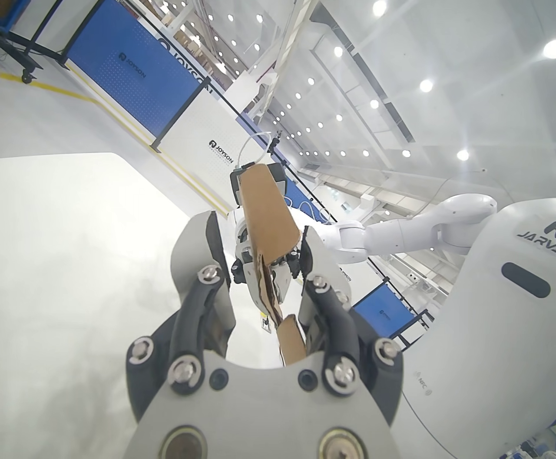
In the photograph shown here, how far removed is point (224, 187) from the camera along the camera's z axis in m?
2.997

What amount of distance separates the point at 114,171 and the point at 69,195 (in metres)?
0.197

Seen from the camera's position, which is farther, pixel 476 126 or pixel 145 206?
pixel 476 126

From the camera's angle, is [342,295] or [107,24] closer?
[342,295]

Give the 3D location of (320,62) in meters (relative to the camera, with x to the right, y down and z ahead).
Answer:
(1.349, -4.180, 4.909)

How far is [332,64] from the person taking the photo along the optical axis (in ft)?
15.615

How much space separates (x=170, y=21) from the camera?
15.107ft

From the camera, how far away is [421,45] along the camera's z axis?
119.37 inches

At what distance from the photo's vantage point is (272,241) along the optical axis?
119mm

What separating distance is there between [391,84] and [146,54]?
4.437m

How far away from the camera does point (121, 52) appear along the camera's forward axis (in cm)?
229.9

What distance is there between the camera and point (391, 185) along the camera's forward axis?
622.2 centimetres

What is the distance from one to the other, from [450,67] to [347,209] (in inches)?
167.23

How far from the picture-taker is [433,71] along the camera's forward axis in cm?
322.7

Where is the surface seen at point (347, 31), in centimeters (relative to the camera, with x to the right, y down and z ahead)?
(157.9, -388.6, 374.3)

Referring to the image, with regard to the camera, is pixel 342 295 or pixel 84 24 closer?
pixel 342 295

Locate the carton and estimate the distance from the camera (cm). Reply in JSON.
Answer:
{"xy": [265, 216], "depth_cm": 12.5}

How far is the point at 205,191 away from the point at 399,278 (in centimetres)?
493.5
